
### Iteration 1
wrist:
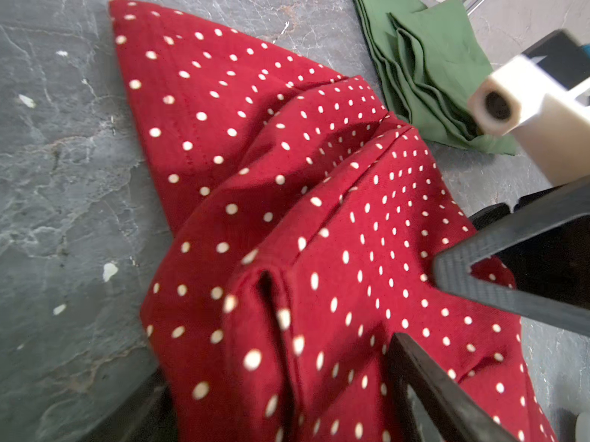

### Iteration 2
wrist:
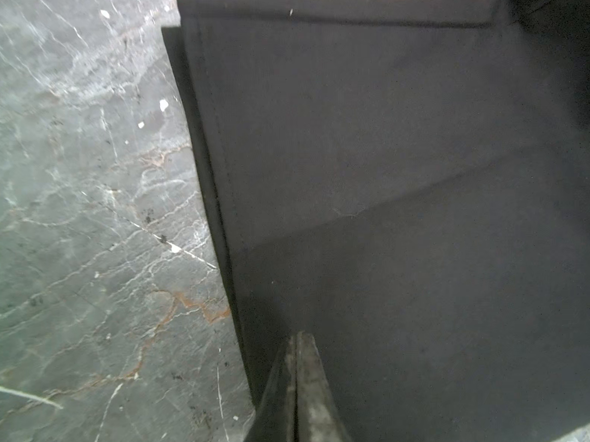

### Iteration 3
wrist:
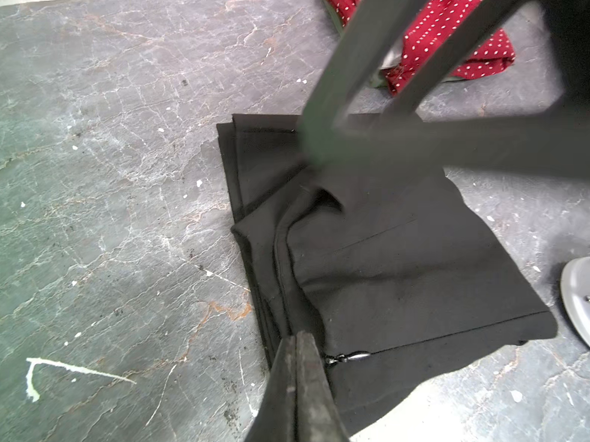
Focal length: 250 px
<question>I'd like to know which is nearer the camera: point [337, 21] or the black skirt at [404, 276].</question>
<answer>the black skirt at [404, 276]</answer>
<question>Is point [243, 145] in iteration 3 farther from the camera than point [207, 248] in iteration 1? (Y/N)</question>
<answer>Y</answer>
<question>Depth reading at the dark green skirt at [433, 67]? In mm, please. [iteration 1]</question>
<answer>about 260 millimetres</answer>
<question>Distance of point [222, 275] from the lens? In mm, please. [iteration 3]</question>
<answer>about 201 millimetres</answer>
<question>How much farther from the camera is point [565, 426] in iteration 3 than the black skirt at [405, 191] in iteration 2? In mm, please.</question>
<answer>54 millimetres</answer>
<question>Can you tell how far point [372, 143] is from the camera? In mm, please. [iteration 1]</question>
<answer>about 141 millimetres</answer>
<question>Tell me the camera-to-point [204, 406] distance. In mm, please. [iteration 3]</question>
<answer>about 168 millimetres</answer>
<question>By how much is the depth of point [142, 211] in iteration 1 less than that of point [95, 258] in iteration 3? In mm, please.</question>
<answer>91 millimetres</answer>
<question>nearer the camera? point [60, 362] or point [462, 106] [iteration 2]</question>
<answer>point [60, 362]</answer>
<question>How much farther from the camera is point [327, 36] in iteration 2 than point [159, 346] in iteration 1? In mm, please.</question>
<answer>67 millimetres</answer>
